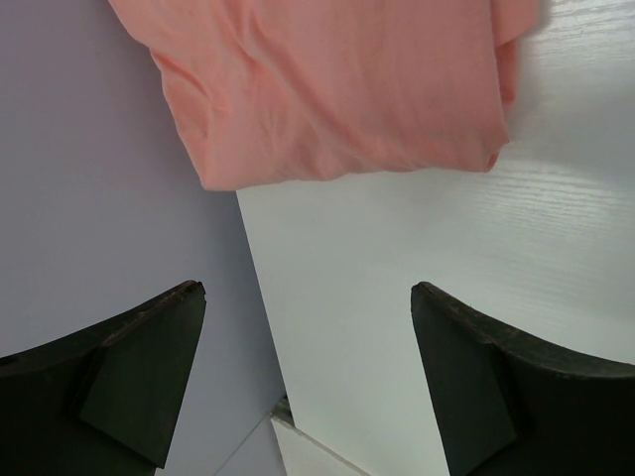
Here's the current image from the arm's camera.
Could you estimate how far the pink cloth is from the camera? around 9.0 inches
